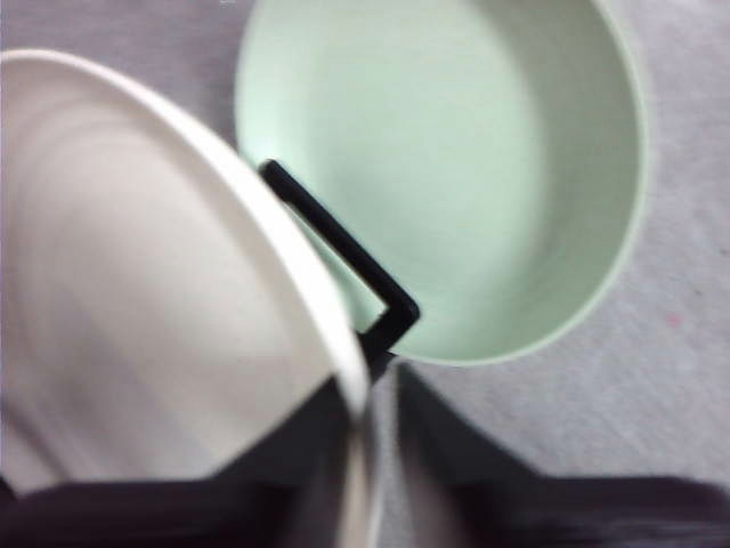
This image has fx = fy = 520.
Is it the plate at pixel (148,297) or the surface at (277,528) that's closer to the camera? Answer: The surface at (277,528).
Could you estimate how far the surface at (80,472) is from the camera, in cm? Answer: Roughly 19.0 cm.
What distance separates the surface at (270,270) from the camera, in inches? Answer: Roughly 5.8 in.
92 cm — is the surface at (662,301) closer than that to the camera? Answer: Yes.
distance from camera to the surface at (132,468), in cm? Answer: Roughly 18.3 cm.
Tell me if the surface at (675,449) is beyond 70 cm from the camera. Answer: No.
